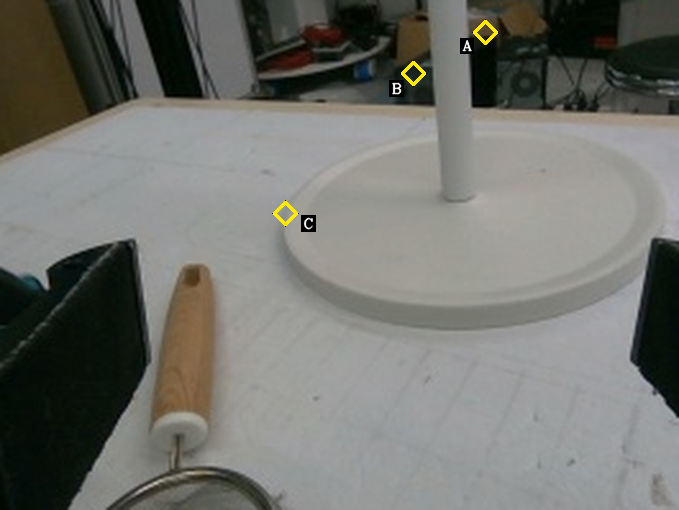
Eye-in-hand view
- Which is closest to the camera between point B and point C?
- point C
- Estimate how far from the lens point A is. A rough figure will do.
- 237 centimetres from the camera.
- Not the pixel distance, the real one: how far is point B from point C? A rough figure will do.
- Straight line: 146 centimetres.
